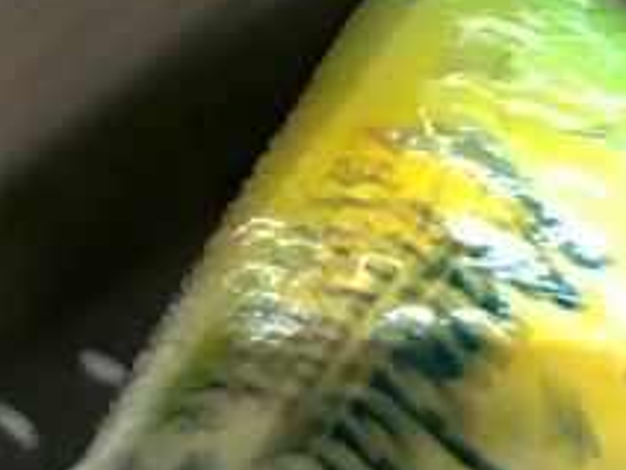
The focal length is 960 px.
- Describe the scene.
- A glossy yellow and green package with dark printing fills much of the blurry close-up view, with bright reflections on its creases. Behind it on the left is a very dark area, with a brownish surface in the top corner and two small pale marks near the bottom.
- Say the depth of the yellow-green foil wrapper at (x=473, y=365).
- 3.2 inches
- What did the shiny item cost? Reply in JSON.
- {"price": null, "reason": "can't tell from the photo"}
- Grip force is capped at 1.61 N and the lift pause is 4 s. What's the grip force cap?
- 1.61 N
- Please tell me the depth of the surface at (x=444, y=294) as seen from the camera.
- 3.3 inches
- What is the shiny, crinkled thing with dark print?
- A plastic or foil package
